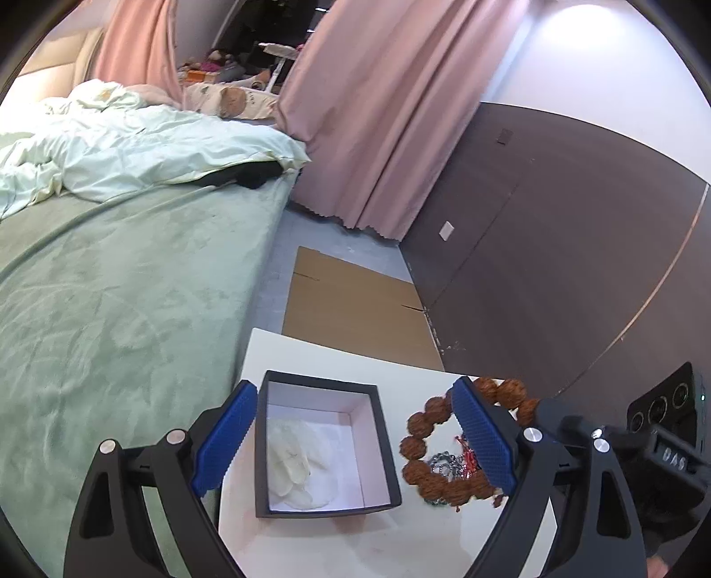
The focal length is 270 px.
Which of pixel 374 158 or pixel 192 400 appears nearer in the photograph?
pixel 192 400

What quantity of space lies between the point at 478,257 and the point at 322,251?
0.784m

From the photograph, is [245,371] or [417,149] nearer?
[245,371]

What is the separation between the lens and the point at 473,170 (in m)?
1.240

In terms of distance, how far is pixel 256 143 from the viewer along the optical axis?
0.599 m

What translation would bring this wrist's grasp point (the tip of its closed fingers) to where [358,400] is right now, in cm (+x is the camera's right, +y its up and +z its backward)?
(0.3, -5.9, -12.6)

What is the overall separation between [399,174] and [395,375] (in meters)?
1.422

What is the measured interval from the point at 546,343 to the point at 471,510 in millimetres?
655

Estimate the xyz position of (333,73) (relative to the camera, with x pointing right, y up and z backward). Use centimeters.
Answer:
(-11.2, 120.5, -103.8)

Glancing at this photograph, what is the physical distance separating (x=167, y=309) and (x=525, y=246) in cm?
105.9

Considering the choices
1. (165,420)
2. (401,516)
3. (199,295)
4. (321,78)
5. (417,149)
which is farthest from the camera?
(417,149)

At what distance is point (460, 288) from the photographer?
1163 millimetres

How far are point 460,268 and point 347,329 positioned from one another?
1.967 feet

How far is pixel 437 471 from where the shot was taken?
26.2 cm

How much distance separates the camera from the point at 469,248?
116.1 cm

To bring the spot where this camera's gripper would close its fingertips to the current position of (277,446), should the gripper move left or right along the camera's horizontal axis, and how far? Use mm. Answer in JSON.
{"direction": "left", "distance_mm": 70}

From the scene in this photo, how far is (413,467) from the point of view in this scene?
0.316ft

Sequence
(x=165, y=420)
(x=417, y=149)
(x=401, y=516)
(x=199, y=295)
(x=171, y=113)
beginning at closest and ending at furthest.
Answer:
(x=165, y=420) < (x=401, y=516) < (x=199, y=295) < (x=171, y=113) < (x=417, y=149)

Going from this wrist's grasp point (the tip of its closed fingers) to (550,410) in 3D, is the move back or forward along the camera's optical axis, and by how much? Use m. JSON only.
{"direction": "back", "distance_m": 0.024}

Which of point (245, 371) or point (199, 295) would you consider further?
point (199, 295)

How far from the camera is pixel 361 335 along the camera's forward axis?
1.066m

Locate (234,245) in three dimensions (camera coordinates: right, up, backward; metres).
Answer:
(-0.203, 0.099, -0.418)

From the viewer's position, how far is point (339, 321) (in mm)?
1075

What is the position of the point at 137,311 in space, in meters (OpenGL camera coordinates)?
(-0.252, -0.008, -0.240)

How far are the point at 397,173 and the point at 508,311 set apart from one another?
103.2 centimetres

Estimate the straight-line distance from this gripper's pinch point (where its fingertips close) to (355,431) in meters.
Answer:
0.156

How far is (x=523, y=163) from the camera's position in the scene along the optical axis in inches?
35.38
